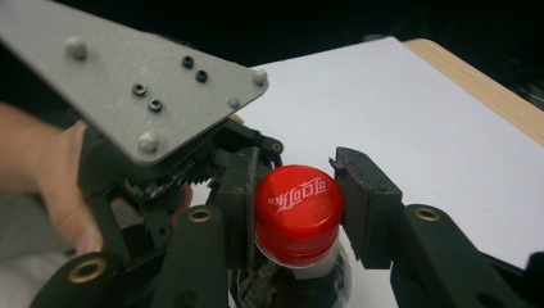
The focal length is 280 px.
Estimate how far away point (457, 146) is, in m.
0.37
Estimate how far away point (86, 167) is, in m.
0.12
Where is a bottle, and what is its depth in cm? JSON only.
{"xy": [299, 275], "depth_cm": 11.0}
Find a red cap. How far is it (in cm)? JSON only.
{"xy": [299, 200], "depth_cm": 8.7}
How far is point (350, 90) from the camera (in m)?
0.46
